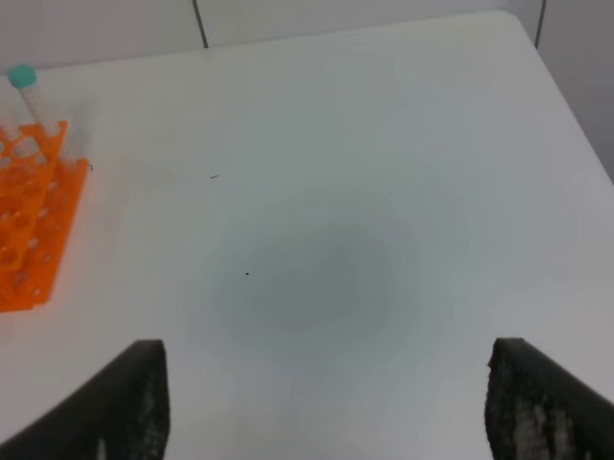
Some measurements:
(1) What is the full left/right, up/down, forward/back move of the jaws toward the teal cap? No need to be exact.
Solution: left: 9 inches, up: 0 inches, forward: 15 inches
